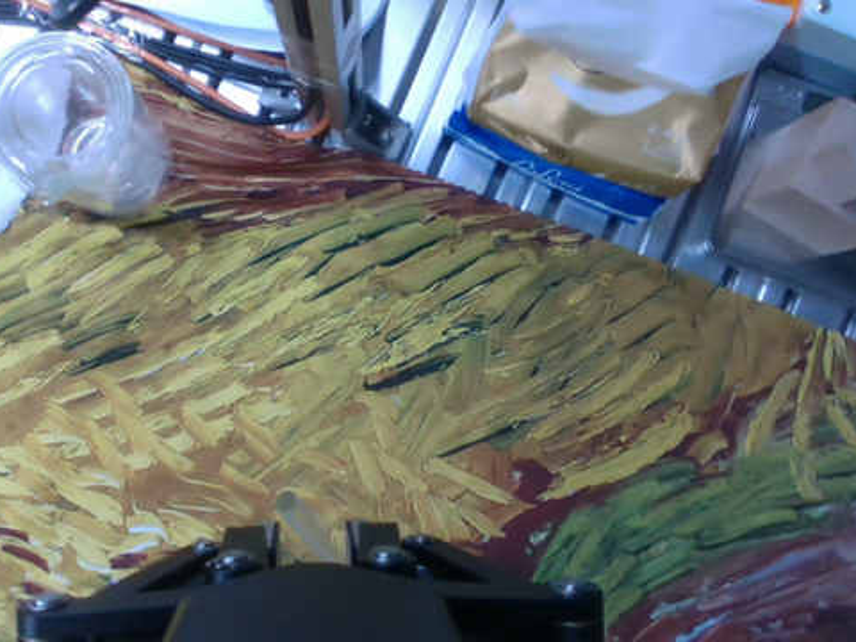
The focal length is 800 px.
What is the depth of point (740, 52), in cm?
39.2
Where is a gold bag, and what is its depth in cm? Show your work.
Location: (646, 148)
Opposite edges: (478, 84), (717, 141)
Apparent span = √((717 − 478)² + (141 − 84)²) = 246 px
Real span ≈ 13.1 cm
Depth = focal length × real span ÷ apparent span = 800 × 13.1 ÷ 246 = 42.6 cm
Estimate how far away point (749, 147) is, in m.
0.51
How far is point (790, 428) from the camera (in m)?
0.50
